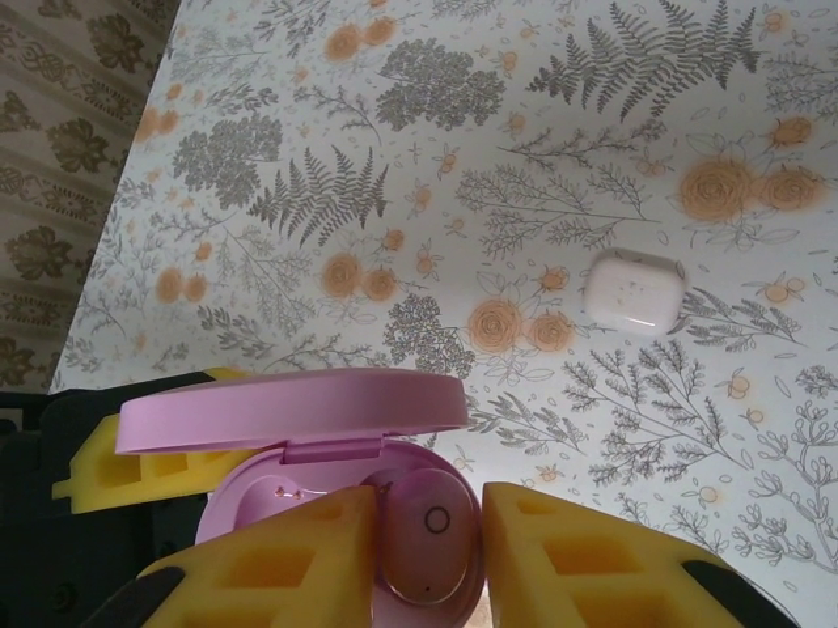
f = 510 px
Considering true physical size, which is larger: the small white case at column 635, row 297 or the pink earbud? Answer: The small white case
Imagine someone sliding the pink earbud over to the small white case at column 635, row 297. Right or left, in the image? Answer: Right
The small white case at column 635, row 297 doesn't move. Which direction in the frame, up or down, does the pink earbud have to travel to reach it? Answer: Up
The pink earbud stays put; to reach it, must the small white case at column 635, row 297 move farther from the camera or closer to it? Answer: Closer
